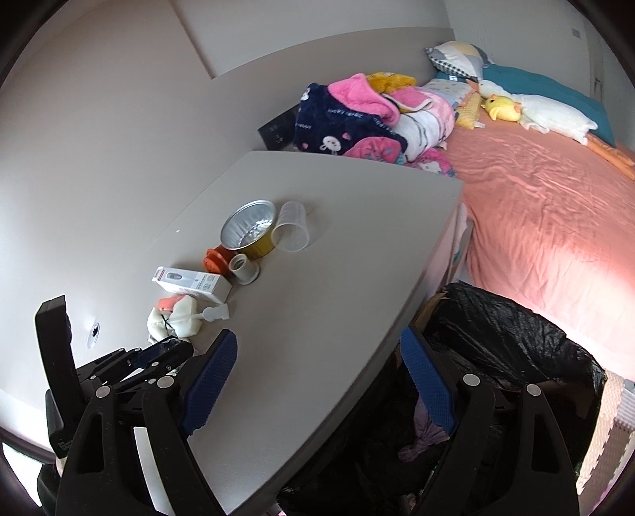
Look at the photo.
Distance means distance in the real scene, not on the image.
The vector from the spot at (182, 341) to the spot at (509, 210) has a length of 80cm.
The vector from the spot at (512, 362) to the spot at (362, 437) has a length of 29cm.
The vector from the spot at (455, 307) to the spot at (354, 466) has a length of 32cm.
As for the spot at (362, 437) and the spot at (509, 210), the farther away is the spot at (509, 210).
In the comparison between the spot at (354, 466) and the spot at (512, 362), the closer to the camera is the spot at (512, 362).
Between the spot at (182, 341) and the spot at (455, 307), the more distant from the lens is the spot at (455, 307).
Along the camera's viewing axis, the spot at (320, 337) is 22cm out.
